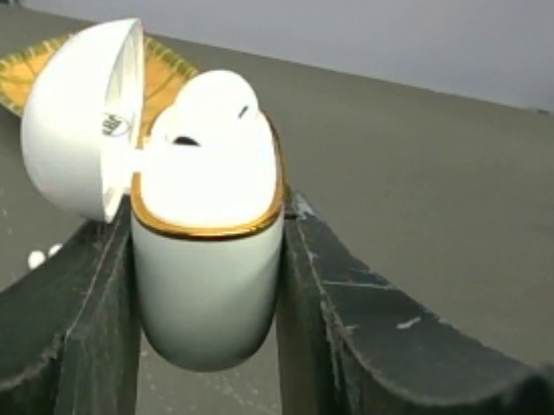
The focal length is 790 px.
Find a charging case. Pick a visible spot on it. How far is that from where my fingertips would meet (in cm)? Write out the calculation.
Where the fingertips would meet: at (208, 209), depth ~ 14.9 cm
Charging case: at (200, 176), depth ~ 11.3 cm
Ahead = object depth - fingertip depth = 11.3 - 14.9 = -3.6 cm
Right of the fingertips ~ -0.1 cm
Down from the fingertips ~ -0.9 cm
Total distance = sqrt(ahead**2 + right**2 + down**2) = sqrt((-3.6)**2 + (-0.1)**2 + (-0.9)**2) = 3.7 cm
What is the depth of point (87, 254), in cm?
10.9
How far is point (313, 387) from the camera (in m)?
0.084
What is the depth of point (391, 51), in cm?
82.0
